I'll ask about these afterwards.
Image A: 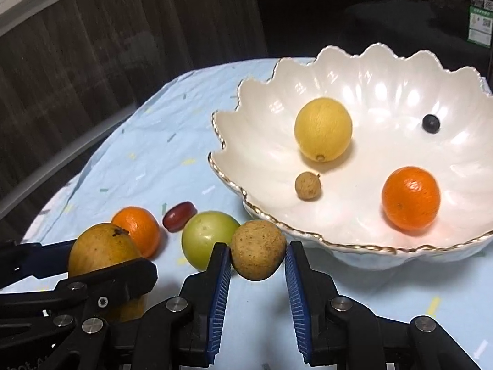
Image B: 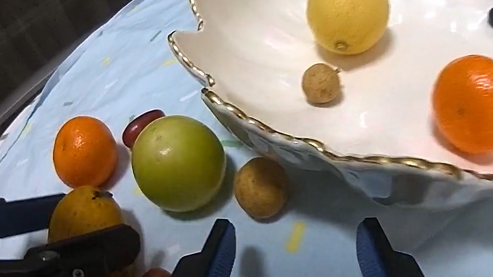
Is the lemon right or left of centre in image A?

Right.

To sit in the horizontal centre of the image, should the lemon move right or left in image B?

Left.

